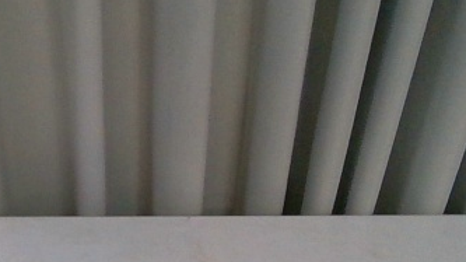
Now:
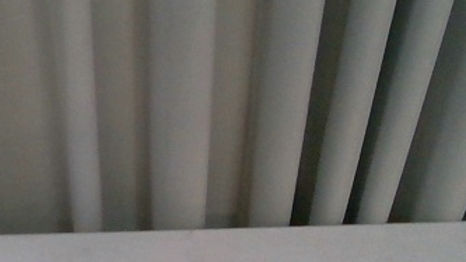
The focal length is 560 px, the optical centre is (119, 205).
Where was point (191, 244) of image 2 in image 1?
[188, 228]
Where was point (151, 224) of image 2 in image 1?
[152, 211]
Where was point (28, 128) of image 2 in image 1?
[39, 117]
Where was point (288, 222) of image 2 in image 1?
[281, 211]
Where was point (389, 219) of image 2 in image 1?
[375, 211]
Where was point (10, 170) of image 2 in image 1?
[21, 157]
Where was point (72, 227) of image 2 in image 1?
[77, 212]
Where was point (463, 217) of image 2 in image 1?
[444, 210]
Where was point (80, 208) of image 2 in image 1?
[85, 195]
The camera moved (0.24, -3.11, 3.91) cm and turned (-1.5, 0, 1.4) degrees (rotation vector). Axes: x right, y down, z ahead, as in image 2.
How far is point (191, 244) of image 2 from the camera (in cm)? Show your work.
In image 1: (188, 228)
Lens distortion: small
Corrected for the turn = (188, 228) rotated by (1.5, 0, -1.4) degrees = (188, 212)
Disparity in y = 212 - 244 = -32 px
Pixels from centre = 212 - 205 = 7 px
Depth = (focal length · move down - pixels from centre · move ahead) / disparity = (560 · (-3.11) - 7 · 3.91) / (-32) = (-1741.6 - 27.37) / (-32) = -1768.97 / (-32) = 55.3 cm
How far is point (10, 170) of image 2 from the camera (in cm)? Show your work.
In image 1: (21, 157)
Lens distortion: small
Corrected for the turn = (21, 157) rotated by (1.5, 0, -1.4) degrees = (19, 145)
Disparity in y = 145 - 170 = -25 px
Pixels from centre = 145 - 205 = -60 px
Depth = (focal length · move down - pixels from centre · move ahead) / disparity = (560 · (-3.11) - (-60) · 3.91) / (-25) = (-1741.6 - (-234.6)) / (-25) = -1507 / (-25) = 60.3 cm
